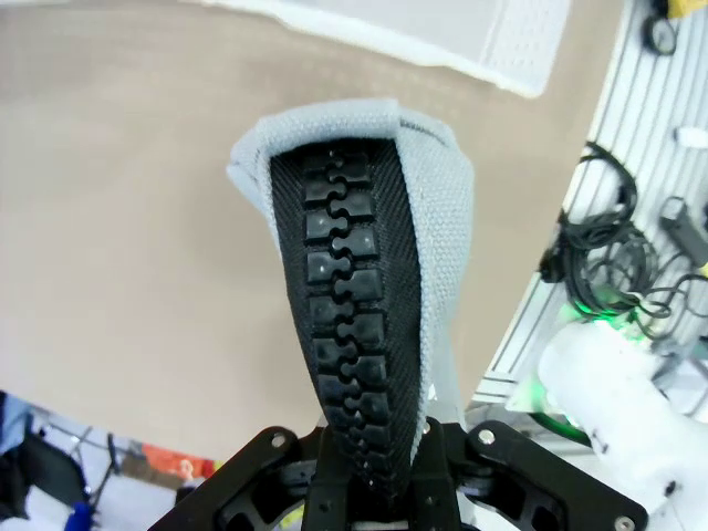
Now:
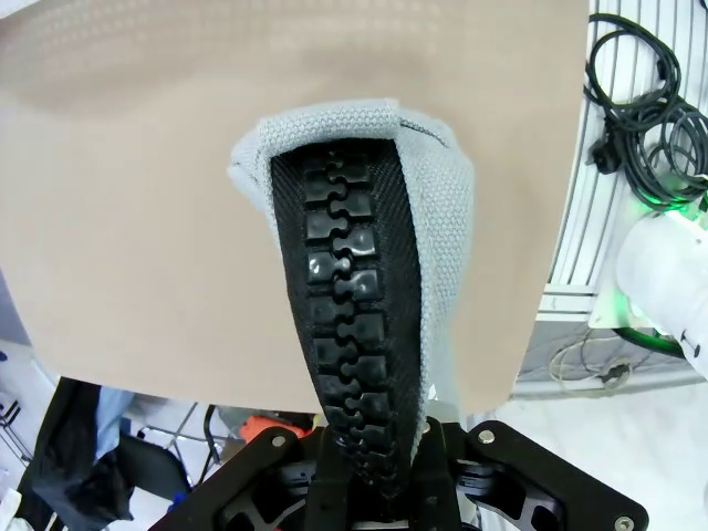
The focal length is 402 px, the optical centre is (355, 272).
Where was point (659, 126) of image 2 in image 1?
[606, 245]
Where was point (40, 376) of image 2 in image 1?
out of view
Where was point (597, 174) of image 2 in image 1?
[539, 281]
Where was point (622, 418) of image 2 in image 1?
hidden
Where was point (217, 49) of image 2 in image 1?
[232, 121]
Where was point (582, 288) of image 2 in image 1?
[504, 375]
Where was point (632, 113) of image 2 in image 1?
[584, 232]
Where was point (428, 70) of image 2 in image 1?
hidden
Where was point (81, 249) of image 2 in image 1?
[44, 277]
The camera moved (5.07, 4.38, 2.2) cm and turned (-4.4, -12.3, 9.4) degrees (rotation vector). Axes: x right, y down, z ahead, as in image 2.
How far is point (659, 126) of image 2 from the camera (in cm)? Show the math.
Match in image 1: (606, 245)
Lens distortion: too large to triangulate
Depth: about 35.8 cm
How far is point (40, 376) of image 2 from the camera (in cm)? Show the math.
Match in image 1: out of view, so can't triangulate
Depth: about 181.3 cm
